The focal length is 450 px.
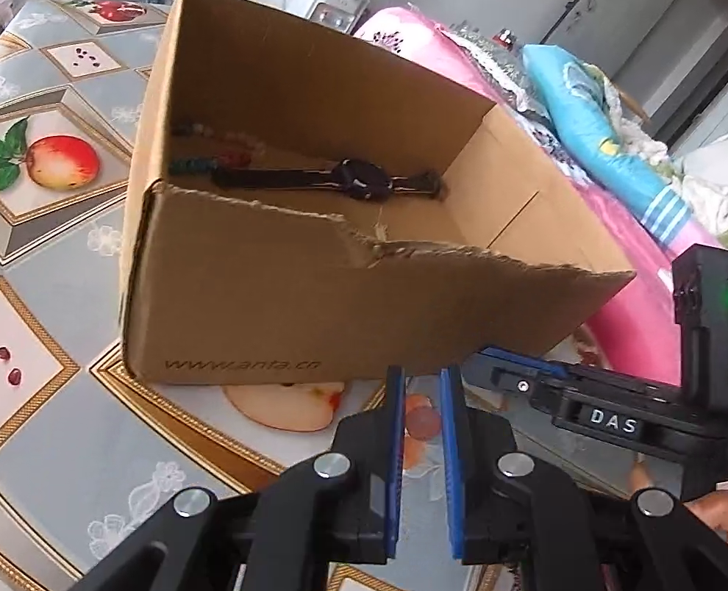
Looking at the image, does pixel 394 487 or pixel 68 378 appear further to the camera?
pixel 68 378

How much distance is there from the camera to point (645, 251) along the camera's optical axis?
0.626 metres

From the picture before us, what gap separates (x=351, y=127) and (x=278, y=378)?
0.754 ft

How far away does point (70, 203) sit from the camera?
0.221 meters

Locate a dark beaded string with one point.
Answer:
(200,165)

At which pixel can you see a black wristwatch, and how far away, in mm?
[358, 178], 361 mm

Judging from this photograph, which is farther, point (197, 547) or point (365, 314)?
point (365, 314)

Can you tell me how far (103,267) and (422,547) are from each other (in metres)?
0.216

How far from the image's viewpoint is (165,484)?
165 mm

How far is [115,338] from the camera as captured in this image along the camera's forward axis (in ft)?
0.636

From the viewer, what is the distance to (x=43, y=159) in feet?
0.736

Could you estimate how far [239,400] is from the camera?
209 mm

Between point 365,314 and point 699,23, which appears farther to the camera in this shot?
point 699,23

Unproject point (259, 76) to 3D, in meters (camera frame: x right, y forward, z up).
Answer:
(-0.080, 0.296, 0.156)

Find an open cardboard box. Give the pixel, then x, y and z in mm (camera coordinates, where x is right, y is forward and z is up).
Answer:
[303, 286], at (-21, 158, 3)

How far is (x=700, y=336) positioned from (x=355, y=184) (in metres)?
0.274

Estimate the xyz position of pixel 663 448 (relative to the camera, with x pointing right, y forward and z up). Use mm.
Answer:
(123, 151, -67)

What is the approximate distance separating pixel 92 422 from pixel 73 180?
0.153 meters

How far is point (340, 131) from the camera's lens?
1.168ft

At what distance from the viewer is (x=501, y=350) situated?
9.75 inches
